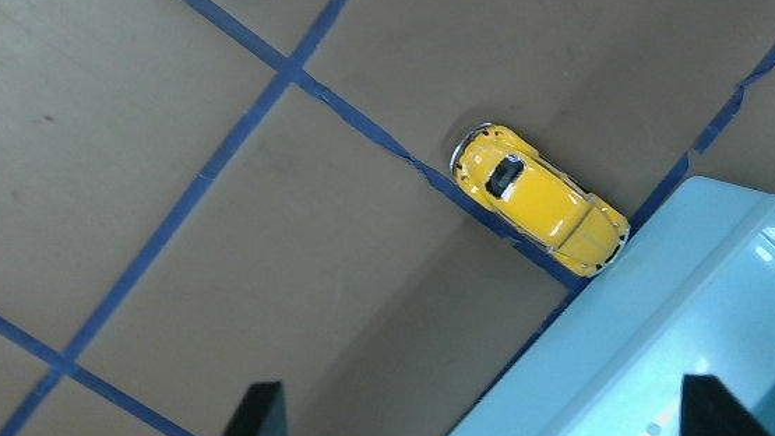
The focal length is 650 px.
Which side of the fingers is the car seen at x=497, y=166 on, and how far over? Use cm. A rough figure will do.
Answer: 3cm to the right or so.
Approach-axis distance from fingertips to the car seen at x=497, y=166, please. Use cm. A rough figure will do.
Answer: The car seen at x=497, y=166 is 23cm ahead.
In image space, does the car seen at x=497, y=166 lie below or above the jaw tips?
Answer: In the image, the car seen at x=497, y=166 is above the jaw tips.
